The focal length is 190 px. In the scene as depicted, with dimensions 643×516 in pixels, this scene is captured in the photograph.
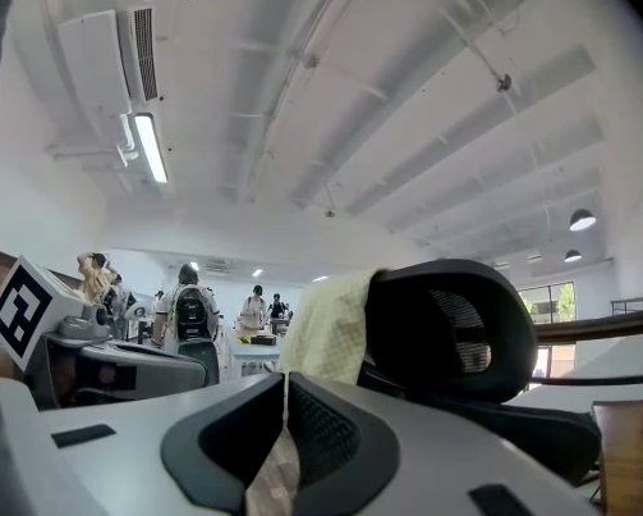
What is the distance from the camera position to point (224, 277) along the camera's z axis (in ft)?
14.342

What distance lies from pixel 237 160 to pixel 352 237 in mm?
3099

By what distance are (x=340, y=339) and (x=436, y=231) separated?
563.8 cm

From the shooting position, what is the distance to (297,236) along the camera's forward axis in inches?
168.87

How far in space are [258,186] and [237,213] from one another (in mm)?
773

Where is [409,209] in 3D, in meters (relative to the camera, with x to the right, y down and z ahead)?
(2.076, -1.153, 4.447)

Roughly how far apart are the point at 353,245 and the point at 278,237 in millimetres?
1879

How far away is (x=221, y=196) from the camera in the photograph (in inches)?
143.01

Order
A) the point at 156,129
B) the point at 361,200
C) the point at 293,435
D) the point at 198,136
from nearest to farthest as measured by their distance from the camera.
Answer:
the point at 293,435
the point at 156,129
the point at 198,136
the point at 361,200

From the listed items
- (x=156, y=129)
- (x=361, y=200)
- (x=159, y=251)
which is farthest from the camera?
(x=361, y=200)

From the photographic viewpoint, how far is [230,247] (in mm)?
3692

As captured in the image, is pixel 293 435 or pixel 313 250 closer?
pixel 293 435

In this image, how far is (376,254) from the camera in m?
5.107

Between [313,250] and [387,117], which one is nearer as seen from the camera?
[387,117]

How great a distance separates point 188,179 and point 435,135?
4.209m

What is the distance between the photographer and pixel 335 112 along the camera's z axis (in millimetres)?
2320

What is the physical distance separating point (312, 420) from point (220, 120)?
3091mm

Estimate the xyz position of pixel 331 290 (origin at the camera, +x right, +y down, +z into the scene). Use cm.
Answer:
(1.1, 3.2, 19.5)

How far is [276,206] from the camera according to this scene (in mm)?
4139

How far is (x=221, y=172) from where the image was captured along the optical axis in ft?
9.878

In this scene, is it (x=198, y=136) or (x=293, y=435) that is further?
(x=198, y=136)

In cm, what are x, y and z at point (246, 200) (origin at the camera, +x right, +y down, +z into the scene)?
(-152.6, -122.1, 376.2)

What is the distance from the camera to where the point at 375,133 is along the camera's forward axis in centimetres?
267.9
